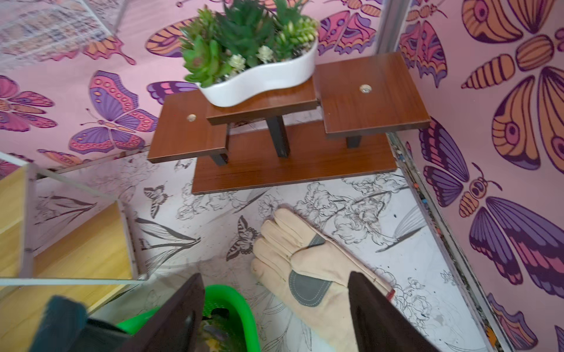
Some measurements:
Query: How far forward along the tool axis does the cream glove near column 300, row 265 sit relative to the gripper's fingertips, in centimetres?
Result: about 19.0cm
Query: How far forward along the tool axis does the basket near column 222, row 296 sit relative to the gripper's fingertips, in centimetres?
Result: about 12.9cm
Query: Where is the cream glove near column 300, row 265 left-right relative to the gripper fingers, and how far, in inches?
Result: 1.6in right
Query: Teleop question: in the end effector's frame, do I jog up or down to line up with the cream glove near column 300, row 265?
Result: down
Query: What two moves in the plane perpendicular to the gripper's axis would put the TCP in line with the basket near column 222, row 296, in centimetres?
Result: 8.6cm left, 20.5cm down
